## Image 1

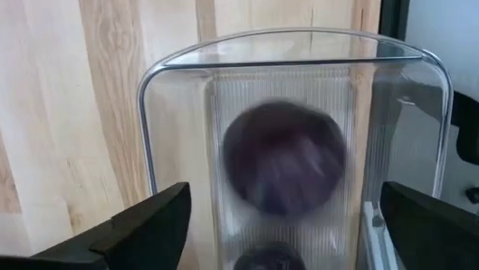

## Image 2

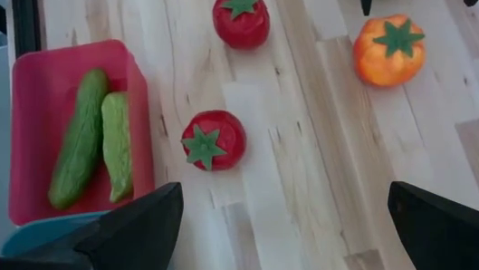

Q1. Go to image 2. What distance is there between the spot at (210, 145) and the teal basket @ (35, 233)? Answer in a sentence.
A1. They're about 0.18 m apart.

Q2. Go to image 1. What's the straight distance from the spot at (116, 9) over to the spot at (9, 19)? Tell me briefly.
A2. 0.08 m

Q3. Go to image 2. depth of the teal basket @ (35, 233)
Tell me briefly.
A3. About 0.29 m from the camera.

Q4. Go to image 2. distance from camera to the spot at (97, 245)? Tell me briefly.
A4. Approximately 0.06 m.

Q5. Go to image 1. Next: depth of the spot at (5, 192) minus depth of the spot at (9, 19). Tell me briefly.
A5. 0.04 m behind.

